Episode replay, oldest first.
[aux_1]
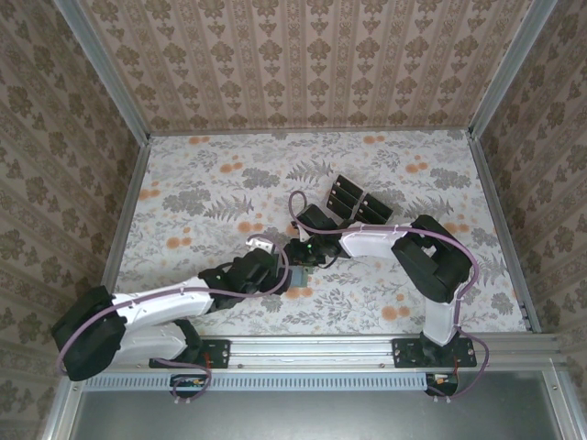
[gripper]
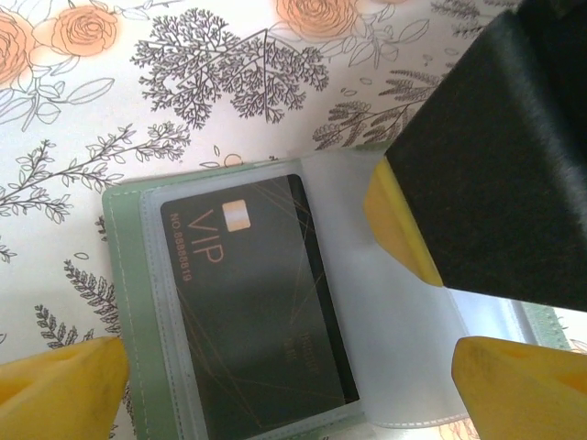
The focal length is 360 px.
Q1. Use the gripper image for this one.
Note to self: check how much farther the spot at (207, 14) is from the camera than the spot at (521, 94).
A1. 10.1 cm.

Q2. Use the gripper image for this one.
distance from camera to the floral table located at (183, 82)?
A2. 15.5 cm.

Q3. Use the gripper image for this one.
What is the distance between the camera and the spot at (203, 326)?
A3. 12.7 cm.

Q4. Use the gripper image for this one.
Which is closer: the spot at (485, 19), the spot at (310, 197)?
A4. The spot at (310, 197).

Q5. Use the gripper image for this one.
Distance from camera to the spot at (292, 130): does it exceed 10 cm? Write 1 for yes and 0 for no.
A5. 1

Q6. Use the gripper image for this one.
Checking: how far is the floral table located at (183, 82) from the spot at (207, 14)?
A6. 3.7 cm.

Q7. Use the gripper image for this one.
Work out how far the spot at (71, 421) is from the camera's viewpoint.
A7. 7.0 cm.

